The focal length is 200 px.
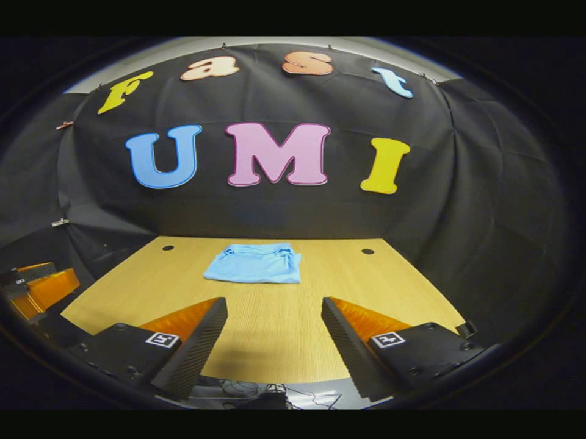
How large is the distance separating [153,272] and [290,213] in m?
0.34

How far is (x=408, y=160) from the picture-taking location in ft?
1.31

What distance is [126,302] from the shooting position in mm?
203

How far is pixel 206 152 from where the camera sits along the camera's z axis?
0.36m

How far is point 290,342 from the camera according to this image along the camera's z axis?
0.648 ft

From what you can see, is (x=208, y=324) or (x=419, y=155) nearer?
(x=208, y=324)

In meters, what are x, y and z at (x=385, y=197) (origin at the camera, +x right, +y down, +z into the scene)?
(0.232, -0.064, 0.446)

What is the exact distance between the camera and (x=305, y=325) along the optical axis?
22.9 cm

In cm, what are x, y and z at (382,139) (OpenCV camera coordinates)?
(20.5, -20.4, 37.2)

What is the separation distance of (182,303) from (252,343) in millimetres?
134

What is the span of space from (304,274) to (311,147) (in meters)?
0.29

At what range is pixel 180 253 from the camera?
38.2cm

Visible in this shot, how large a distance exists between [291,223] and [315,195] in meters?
0.10

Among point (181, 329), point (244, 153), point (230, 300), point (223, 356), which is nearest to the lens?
point (181, 329)

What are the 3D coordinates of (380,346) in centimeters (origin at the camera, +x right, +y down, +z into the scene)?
(4.2, 6.5, 6.4)

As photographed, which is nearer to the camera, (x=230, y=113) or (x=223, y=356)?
(x=223, y=356)

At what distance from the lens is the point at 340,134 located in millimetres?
364

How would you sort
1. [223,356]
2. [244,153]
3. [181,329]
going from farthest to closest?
[244,153] → [223,356] → [181,329]

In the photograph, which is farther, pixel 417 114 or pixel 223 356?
pixel 417 114

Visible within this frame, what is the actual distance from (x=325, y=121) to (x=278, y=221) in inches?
10.87

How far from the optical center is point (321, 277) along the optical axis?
34.4cm

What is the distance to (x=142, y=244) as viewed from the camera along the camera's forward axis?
0.42 meters

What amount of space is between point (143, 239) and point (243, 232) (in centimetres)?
29.2
